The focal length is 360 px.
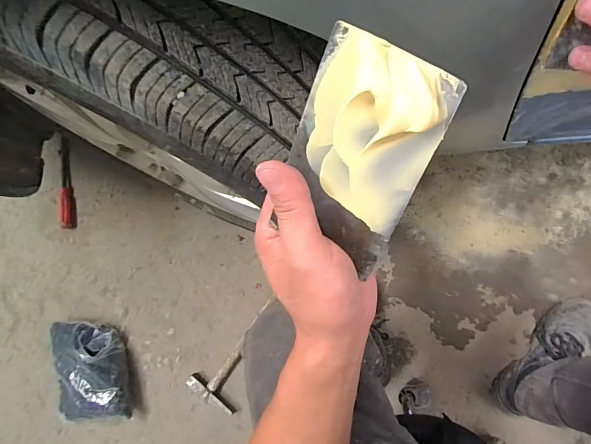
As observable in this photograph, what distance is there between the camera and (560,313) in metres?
0.630

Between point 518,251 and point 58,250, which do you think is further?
point 58,250

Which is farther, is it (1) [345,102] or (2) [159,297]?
(2) [159,297]

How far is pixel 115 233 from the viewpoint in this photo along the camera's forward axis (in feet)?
3.031

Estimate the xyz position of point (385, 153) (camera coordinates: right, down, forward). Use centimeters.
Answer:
(5.0, -3.6, 19.2)

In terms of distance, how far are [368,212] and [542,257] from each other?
0.699 metres

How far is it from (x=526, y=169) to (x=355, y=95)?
0.748m

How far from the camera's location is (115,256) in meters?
0.909

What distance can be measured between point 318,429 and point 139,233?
2.573 ft

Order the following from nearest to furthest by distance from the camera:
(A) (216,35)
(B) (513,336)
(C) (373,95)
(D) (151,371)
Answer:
(C) (373,95) < (A) (216,35) < (B) (513,336) < (D) (151,371)

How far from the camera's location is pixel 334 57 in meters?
0.176

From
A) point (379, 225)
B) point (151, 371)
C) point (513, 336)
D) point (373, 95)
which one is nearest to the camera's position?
point (373, 95)

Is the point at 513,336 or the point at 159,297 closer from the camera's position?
the point at 513,336

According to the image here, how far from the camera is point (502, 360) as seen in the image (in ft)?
2.199

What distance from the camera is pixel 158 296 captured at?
2.872 ft

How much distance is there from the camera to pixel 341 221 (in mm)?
211

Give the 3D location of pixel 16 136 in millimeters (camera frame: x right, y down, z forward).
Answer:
(-491, -147, 720)

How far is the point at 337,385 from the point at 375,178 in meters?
0.139

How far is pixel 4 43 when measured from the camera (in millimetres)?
310

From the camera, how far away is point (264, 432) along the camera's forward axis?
27.1cm

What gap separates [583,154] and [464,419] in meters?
0.629

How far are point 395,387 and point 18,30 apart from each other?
0.756 metres

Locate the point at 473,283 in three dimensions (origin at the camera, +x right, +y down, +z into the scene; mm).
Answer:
(388, 133, 721)
